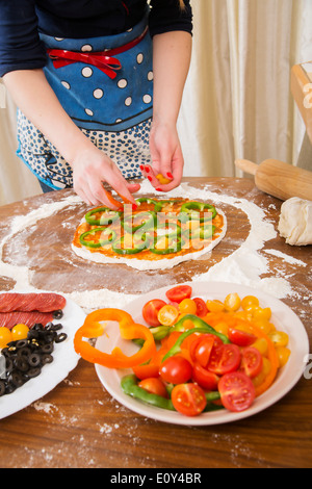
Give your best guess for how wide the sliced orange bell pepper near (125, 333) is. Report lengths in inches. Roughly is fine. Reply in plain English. I'd estimate 3 in.
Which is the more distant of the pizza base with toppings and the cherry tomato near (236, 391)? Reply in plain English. The more distant is the pizza base with toppings.
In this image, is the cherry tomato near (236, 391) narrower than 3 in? yes
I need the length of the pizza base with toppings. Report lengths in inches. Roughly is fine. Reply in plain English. close to 11 in
